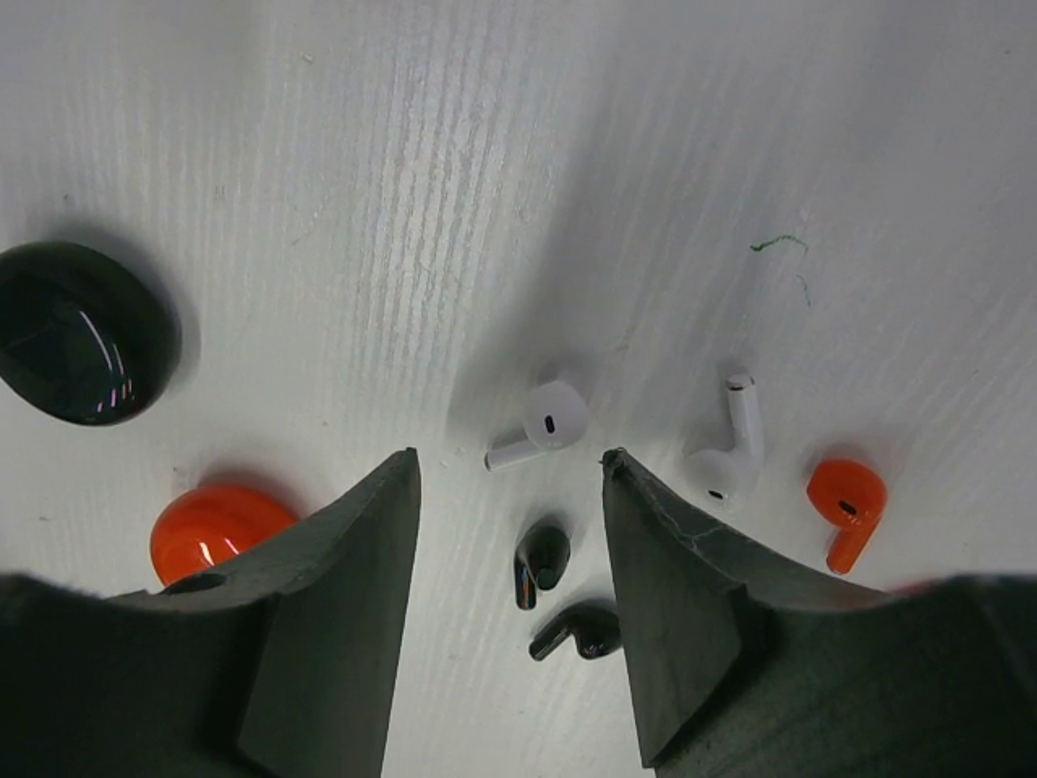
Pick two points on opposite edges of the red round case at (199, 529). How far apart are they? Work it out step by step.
Physical span ≈ 3.8 cm
Edge pixels: (152, 553), (267, 496)
Apparent span = √((267 - 152)² + (553 - 496)²) = 128 px
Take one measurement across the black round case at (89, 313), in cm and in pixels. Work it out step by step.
Physical span ≈ 4.6 cm
Edge pixels: (89, 248), (89, 425)
Apparent span = 425 - 248 = 177 px
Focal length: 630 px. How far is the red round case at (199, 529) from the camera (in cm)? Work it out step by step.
Distance = focal length × physical span / apparent span = 630 × 3.8 / 128 = 18.7 cm
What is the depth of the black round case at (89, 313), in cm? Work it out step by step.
Distance = focal length × physical span / apparent span = 630 × 4.6 / 177 = 16.4 cm
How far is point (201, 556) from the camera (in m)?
0.177
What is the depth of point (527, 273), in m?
0.140
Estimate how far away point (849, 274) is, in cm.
12.7
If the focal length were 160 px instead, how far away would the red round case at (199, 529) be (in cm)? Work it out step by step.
Distance = focal length × physical span / apparent span = 160 × 3.8 / 128 = 4.8 cm
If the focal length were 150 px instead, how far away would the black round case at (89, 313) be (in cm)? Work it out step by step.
Distance = focal length × physical span / apparent span = 150 × 4.6 / 177 = 3.9 cm
